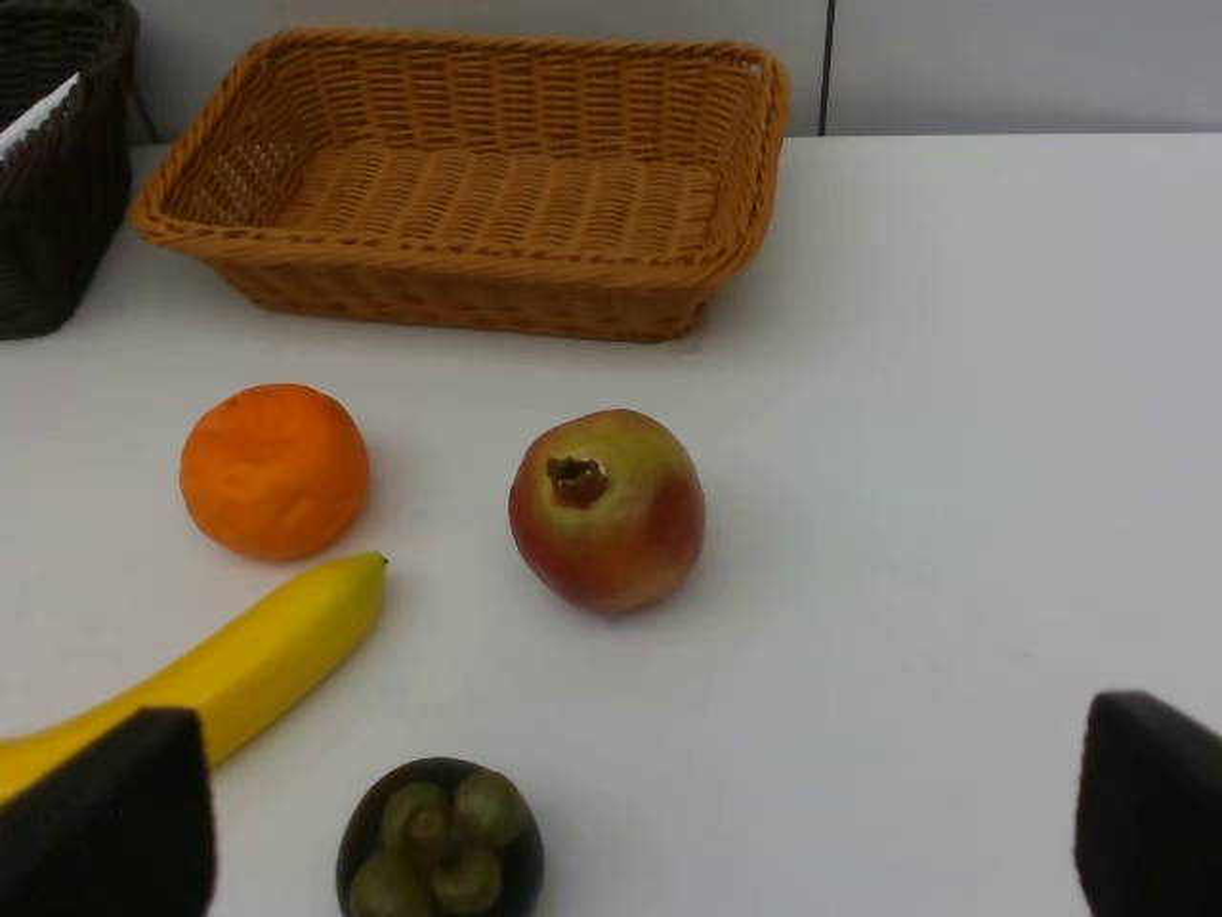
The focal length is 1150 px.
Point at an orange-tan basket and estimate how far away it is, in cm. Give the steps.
Location: (480, 295)
Endpoints: (155, 173), (773, 195)
Apparent size = √((773 - 155)² + (195 - 173)²) = 618 px
Real size ≈ 29.8 cm
Depth = focal length · real size / apparent size = 1150 · 29.8 / 618 = 55.5 cm
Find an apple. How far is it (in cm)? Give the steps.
Location: (608, 509)
Endpoints: (580, 416), (635, 609)
Apparent size = √((635 - 580)² + (609 - 416)²) = 201 px
Real size ≈ 7.6 cm
Depth = focal length · real size / apparent size = 1150 · 7.6 / 201 = 43.5 cm
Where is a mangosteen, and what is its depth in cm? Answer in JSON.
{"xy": [442, 841], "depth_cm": 33.6}
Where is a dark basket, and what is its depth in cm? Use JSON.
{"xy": [58, 191], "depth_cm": 57.9}
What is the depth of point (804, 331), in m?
0.56
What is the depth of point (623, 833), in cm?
39.4
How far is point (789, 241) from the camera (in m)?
0.60
